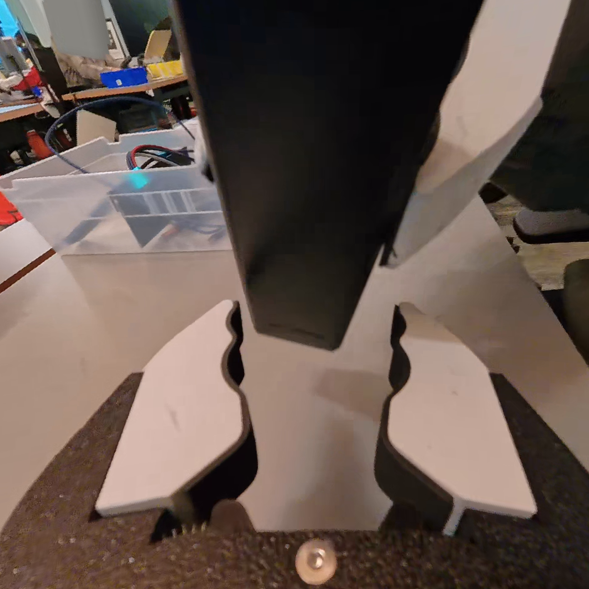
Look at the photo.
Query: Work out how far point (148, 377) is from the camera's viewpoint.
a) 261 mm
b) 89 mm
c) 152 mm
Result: b)
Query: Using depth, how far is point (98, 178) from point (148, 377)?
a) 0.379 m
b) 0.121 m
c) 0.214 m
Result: a)
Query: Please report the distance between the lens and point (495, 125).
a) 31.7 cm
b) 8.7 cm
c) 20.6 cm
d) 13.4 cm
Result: b)
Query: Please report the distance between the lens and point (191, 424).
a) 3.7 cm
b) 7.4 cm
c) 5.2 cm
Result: b)
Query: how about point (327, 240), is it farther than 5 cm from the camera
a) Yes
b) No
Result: a)
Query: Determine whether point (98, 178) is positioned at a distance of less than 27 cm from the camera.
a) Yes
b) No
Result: b)
